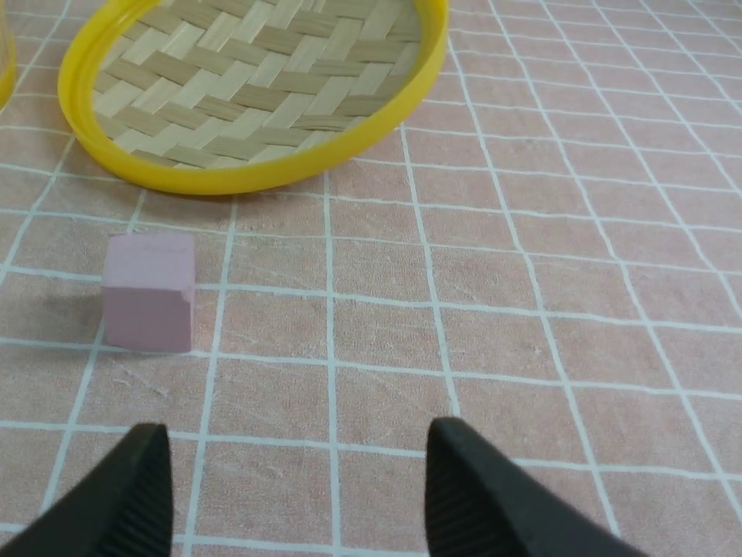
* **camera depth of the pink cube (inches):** 11
